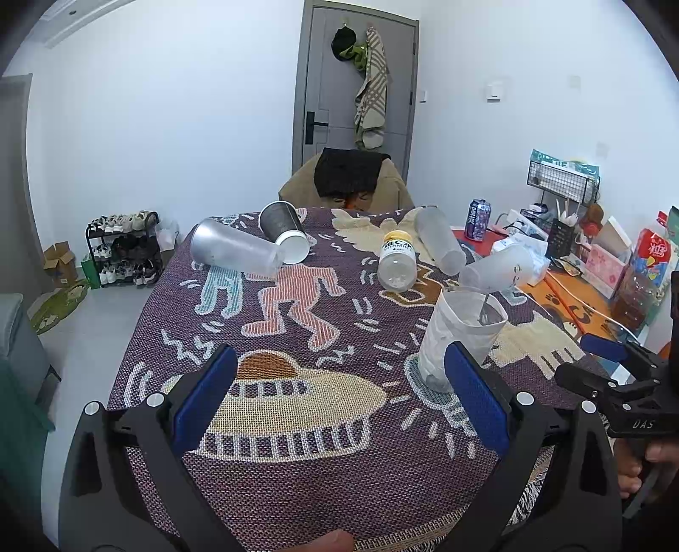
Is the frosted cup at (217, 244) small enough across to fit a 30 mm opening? No
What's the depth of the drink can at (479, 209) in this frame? Approx. 626 mm
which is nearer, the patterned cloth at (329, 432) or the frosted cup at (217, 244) The patterned cloth
